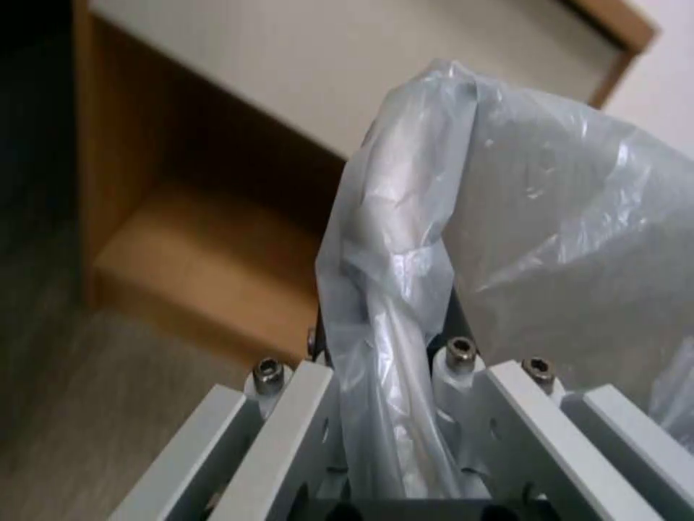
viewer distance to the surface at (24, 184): 45.0 cm.
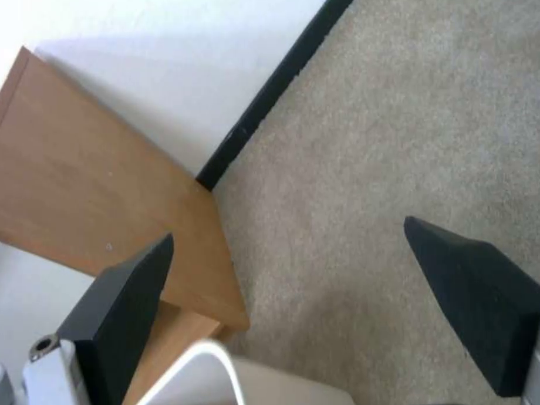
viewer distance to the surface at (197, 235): 57.9 cm.
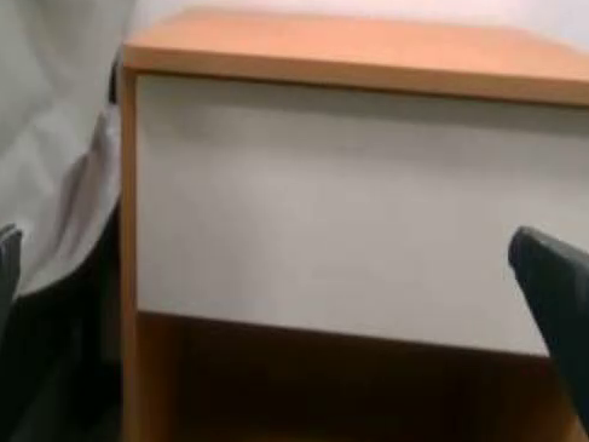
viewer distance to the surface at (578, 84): 40.8 cm.
